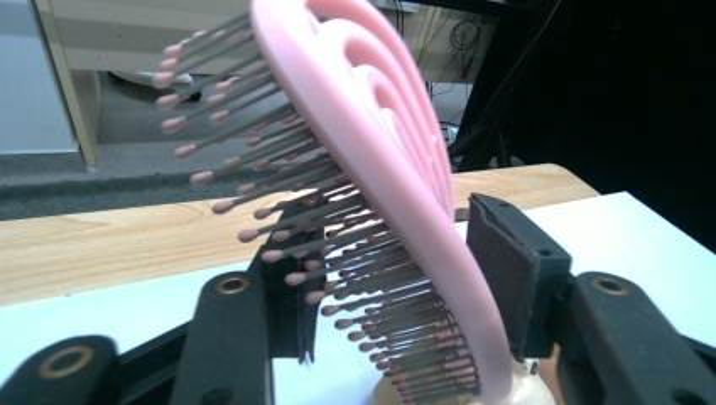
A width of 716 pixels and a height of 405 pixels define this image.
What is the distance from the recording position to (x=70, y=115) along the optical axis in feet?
3.574

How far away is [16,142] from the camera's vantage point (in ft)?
3.498

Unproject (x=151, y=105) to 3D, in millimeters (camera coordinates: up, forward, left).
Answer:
(420, 1570, 894)

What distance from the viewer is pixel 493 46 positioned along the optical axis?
125.5 cm

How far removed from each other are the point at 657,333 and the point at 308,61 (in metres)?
0.072

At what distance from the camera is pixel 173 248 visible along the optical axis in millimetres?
283

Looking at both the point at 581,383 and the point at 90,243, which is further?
the point at 90,243

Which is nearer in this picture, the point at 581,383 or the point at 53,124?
the point at 581,383

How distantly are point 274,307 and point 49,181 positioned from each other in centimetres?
139.5

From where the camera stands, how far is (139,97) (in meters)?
1.597

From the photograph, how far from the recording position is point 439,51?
1.472m

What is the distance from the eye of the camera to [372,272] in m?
0.080

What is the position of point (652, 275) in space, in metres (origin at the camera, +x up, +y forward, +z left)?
(-0.072, 0.356, -0.289)

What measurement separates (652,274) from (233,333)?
1.420 feet

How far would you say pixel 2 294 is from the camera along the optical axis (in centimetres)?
22.8

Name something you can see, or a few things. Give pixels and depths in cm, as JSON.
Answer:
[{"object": "hairbrush", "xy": [380, 169], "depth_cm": 5.9}]

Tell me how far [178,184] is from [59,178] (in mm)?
339
